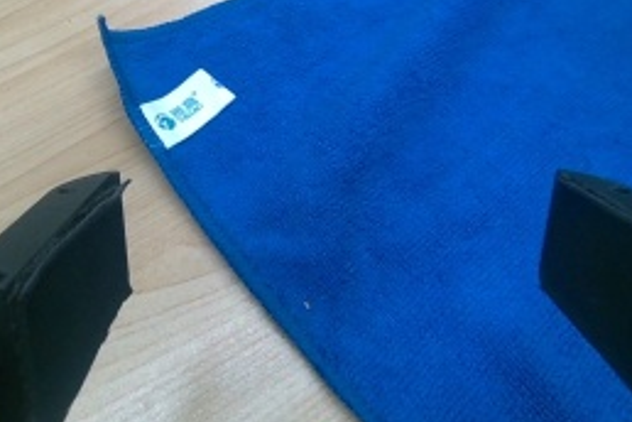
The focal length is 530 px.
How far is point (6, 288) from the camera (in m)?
0.06
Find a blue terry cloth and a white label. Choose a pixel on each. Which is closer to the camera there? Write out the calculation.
Blue terry cloth: at (542, 30), depth ≈ 23.3 cm
White label: at (184, 111), depth ≈ 20.4 cm
Depths: 20.4 < 23.3
Closer: white label
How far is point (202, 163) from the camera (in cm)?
19.3
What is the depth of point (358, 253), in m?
0.18
